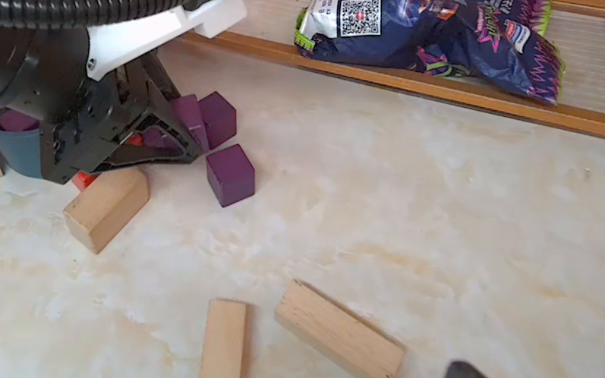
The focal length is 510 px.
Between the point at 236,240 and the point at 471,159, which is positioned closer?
the point at 236,240

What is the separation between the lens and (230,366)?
1.058 feet

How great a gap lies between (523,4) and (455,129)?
5.63 inches

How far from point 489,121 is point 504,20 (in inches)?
3.14

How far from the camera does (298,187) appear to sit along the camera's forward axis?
1.376 ft

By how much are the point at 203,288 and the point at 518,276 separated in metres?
0.21

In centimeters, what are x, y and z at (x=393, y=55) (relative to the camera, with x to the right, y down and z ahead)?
(7.5, -11.0, 46.0)

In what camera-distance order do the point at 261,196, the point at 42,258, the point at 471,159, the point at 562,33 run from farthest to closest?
the point at 562,33 → the point at 471,159 → the point at 261,196 → the point at 42,258

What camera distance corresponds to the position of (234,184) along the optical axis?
0.39 metres

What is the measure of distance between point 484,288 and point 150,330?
0.734ft

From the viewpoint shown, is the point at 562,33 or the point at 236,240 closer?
the point at 236,240

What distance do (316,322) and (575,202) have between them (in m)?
0.22

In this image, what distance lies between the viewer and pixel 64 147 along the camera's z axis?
250 mm

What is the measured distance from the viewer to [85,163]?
0.859 ft

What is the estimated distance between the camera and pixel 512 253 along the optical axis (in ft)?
1.34

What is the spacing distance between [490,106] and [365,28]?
0.12m

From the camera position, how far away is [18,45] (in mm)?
201

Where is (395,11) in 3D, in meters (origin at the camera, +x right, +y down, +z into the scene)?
(0.074, -0.139, 0.433)

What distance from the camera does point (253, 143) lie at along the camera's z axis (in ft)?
1.45

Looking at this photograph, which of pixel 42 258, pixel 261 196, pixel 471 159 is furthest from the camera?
pixel 471 159

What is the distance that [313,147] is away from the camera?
444mm

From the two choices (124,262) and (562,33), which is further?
(562,33)

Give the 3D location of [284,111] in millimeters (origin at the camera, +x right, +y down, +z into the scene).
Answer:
(-18, -66, 464)
